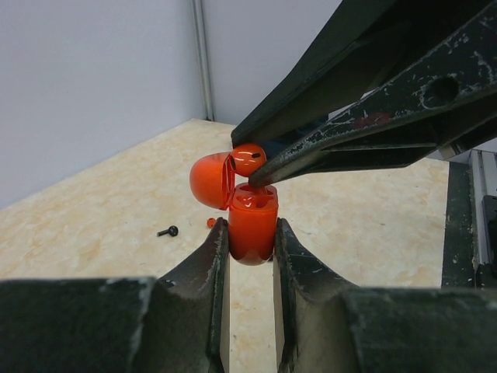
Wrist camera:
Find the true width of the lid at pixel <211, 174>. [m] I'd say 0.019 m.
